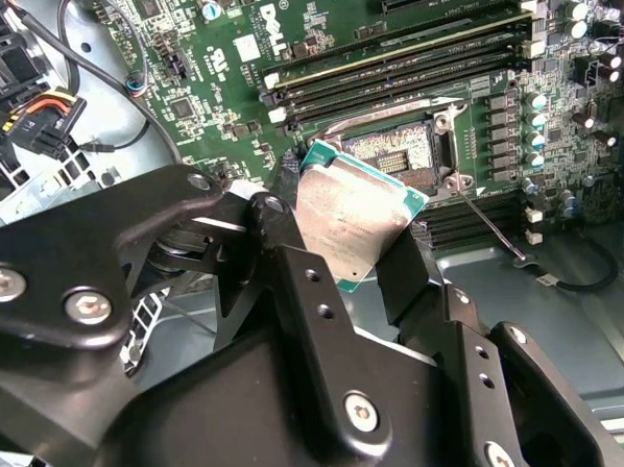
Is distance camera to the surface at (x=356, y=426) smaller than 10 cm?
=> yes
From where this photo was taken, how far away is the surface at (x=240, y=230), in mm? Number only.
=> 114
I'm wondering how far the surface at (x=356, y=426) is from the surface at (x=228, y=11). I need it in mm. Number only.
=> 233
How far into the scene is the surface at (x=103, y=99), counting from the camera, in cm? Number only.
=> 26.8
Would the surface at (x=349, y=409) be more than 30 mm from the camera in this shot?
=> yes
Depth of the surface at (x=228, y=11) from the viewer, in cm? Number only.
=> 22.9
